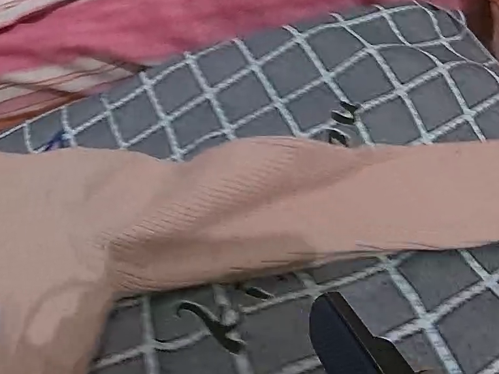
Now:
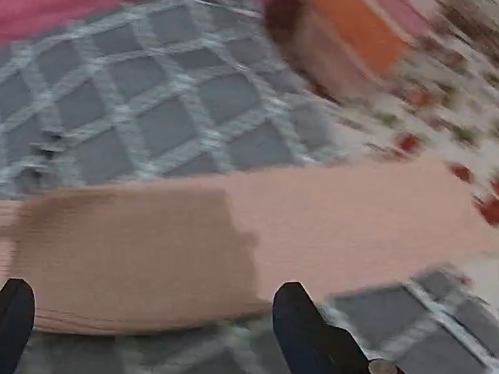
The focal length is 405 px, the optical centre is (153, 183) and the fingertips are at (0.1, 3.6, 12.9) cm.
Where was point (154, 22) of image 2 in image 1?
[396, 21]
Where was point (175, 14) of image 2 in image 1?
[414, 15]
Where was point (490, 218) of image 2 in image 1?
out of view
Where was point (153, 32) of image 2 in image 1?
[397, 29]
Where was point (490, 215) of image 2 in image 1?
out of view
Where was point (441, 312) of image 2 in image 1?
out of view
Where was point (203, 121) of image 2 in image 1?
[461, 101]
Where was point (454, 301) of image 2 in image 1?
out of view
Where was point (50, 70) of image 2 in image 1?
[324, 51]
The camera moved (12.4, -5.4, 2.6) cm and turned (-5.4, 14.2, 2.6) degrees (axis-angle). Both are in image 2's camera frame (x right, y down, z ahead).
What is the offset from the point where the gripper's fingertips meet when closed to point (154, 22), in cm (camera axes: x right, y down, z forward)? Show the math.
Same point in image 1: (396, 21)
Lens distortion: too large to triangulate
Depth by eye: about 26.5 cm
Right of the camera: about 0.0 cm
Down from the camera: about -11.2 cm
From the fingertips = (right, down, depth) - fingertips = (0.0, -11.2, 26.5) - (0.1, 3.6, 12.9) = (-0.1, -14.8, 13.6) cm
Would the fingertips close on that exact spot? no
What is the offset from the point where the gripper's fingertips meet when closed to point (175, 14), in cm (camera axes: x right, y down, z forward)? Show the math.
Same point in image 1: (414, 15)
Lens distortion: too large to triangulate
Depth by eye: about 26.7 cm
Right of the camera: about 1.5 cm
Down from the camera: about -12.0 cm
From the fingertips = (right, down, depth) - fingertips = (1.5, -12.0, 26.7) - (0.1, 3.6, 12.9) = (1.4, -15.6, 13.8) cm
Would the fingertips close on that exact spot? no
